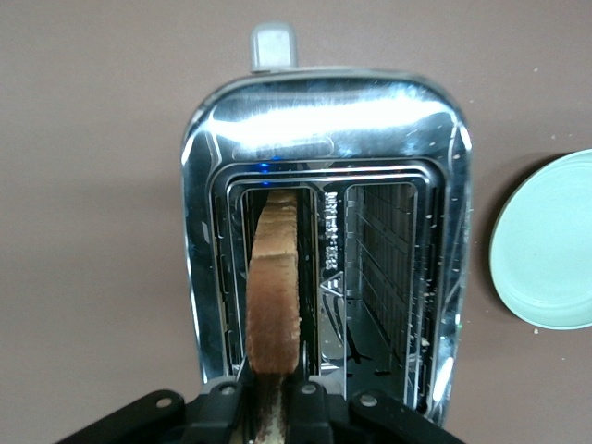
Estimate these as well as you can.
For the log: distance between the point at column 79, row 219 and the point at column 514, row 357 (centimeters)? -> 51.5 centimeters.
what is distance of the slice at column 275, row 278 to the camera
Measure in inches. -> 4.9 inches.
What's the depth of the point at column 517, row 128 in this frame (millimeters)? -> 361 millimeters.
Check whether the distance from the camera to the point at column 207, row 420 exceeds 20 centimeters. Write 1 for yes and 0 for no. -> 0
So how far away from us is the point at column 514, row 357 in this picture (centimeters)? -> 43.3 centimeters.
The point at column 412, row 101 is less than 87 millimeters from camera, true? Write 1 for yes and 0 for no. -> 0
